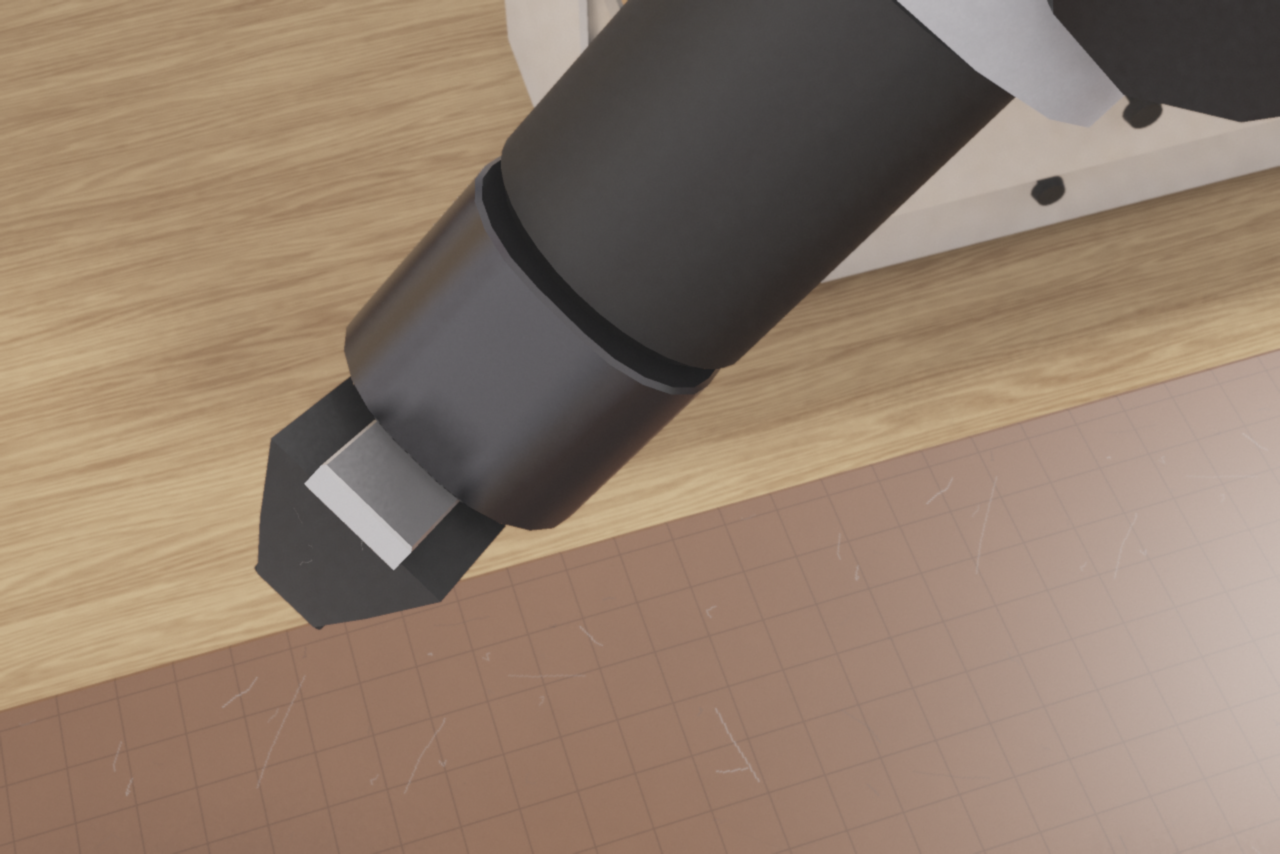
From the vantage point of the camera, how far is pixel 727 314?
0.933 feet

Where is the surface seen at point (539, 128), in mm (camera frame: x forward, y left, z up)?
(287, 17, 50)

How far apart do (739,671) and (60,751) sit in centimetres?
19.5

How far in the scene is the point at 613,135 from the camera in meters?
0.273

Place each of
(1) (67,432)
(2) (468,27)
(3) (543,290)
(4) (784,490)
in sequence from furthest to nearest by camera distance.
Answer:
(2) (468,27) → (1) (67,432) → (4) (784,490) → (3) (543,290)

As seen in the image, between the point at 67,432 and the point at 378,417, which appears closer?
the point at 378,417

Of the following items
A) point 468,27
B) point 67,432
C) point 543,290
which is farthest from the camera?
point 468,27

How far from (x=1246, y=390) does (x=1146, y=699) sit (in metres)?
0.117

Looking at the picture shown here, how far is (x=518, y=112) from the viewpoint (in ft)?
5.043

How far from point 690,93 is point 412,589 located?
9.5 cm

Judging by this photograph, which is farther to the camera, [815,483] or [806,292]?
[815,483]

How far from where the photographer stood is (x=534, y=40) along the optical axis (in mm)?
1443

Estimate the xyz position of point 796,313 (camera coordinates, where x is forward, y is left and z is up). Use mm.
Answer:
(1420, -129, 93)

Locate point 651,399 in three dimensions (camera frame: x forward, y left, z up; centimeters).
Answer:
(28.9, -0.2, 0.5)

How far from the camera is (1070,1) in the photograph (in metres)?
0.223

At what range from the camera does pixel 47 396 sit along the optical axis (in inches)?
54.18

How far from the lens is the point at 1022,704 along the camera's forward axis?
499 mm

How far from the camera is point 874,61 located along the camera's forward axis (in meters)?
0.255

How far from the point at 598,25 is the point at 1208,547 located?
2.605 feet

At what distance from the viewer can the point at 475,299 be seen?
28.5 cm

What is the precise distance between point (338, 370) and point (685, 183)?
3.767 feet

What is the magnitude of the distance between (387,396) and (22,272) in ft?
4.082
